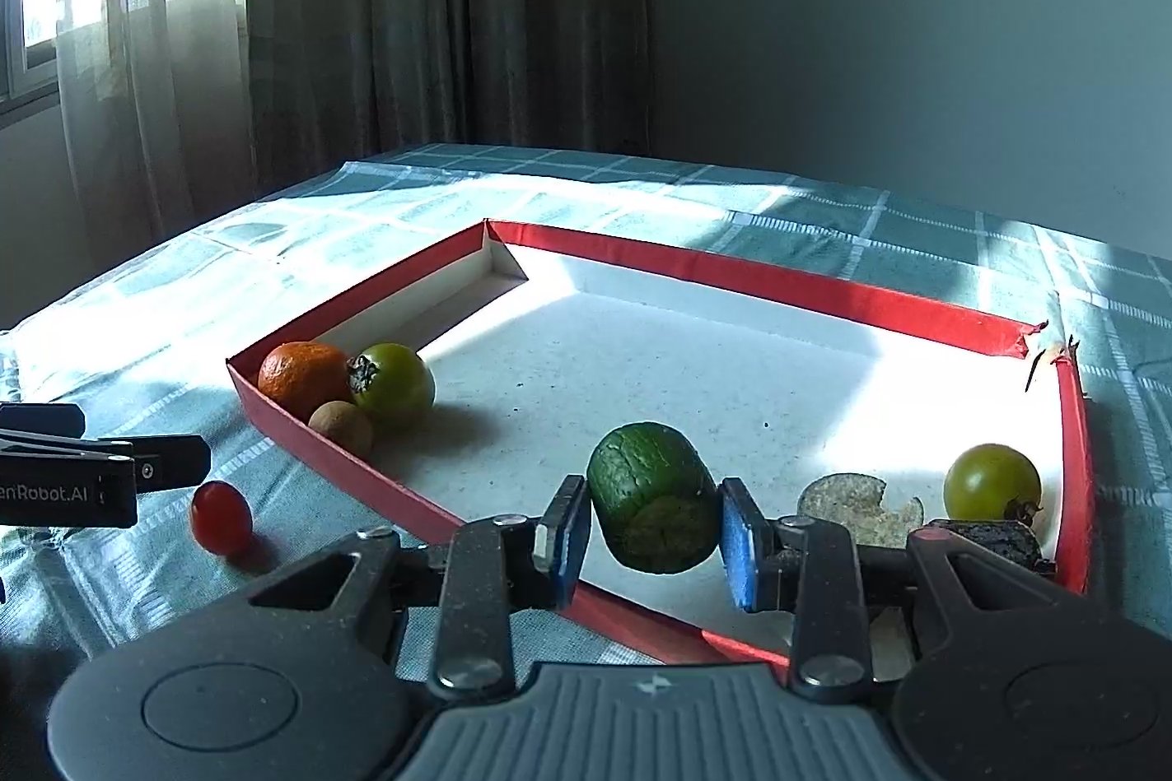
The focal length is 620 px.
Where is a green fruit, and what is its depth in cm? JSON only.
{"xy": [651, 488], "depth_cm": 11.4}
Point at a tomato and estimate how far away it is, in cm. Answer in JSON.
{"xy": [221, 518], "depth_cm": 16.8}
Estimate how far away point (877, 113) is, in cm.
100.3
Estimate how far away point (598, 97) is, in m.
1.247
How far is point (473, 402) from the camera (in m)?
0.255
